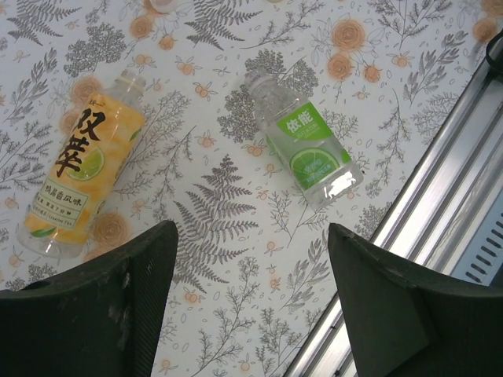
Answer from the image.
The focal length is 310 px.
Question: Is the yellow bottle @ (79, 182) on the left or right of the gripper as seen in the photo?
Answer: left

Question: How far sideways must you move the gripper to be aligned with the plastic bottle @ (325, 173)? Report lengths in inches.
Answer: 2.8in right

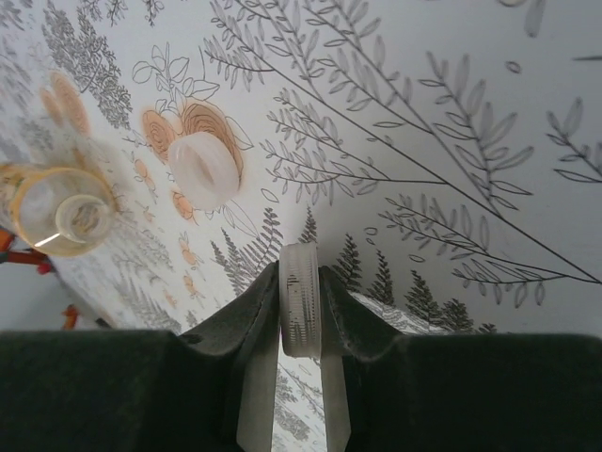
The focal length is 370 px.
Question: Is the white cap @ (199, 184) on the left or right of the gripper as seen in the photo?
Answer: left

